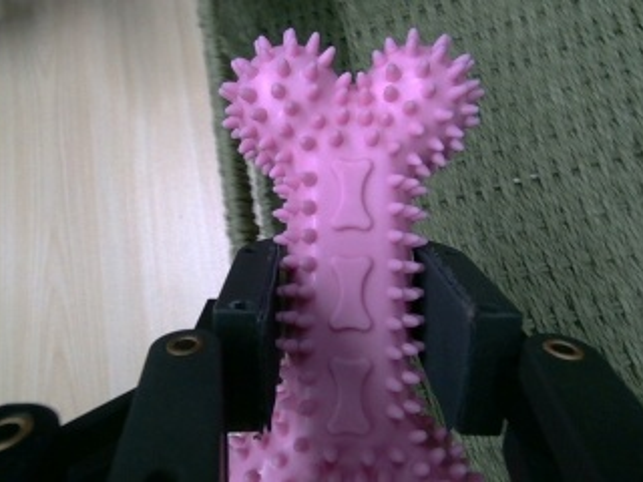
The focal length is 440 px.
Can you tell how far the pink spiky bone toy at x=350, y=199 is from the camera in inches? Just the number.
3.0

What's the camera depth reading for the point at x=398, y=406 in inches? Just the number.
2.9

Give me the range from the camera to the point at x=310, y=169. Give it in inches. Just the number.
3.1

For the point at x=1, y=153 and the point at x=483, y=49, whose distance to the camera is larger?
point at x=1, y=153

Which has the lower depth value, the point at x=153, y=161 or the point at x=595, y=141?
point at x=595, y=141

